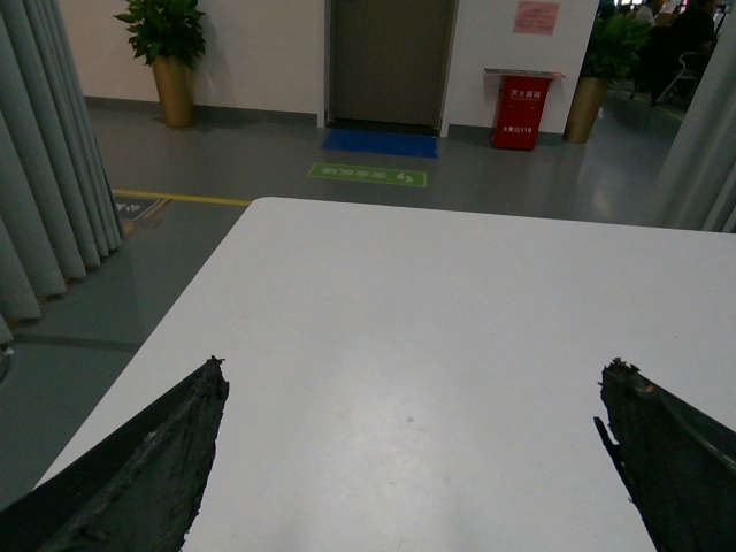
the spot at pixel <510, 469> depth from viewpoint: 32.0 centimeters
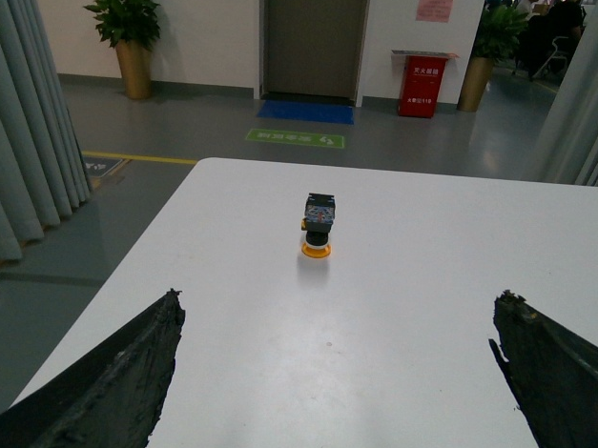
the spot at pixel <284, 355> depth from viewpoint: 33.9 centimeters
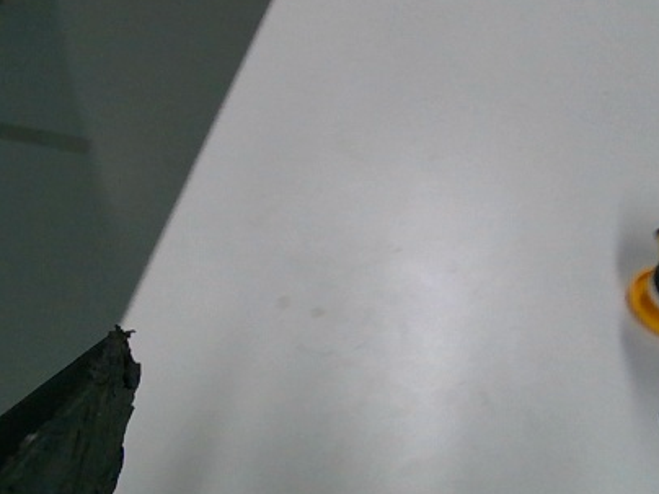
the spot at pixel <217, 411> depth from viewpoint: 24.8 centimeters
